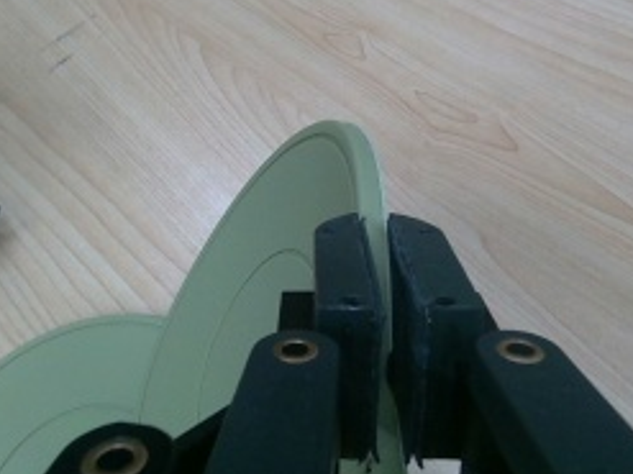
Input: distance from camera to the point at <80, 385>? Report lengths in cm. A rough figure will do.
Output: Looks like 23 cm.
Input: distance from the point at <483, 103> to the point at <119, 160>? Report lengths in cm. A rough figure will do.
Output: 19 cm or so.
Input: For this image, is the camera closer to the point at <47, 449> or not, when compared with the point at <119, 160>? Yes or no?
Output: yes
Input: From the camera's viewpoint, is the point at <483, 103> closer in than the point at <613, 303>? Yes or no?
Output: no
Input: i need the depth for the point at <3, 303>
Report lengths in cm. A rough figure will do.
Output: Its depth is about 27 cm.
Input: Along the viewing direction, how far away is the point at <498, 283>? Report lengths in cm. A rough figure will do.
Output: 24 cm or so.
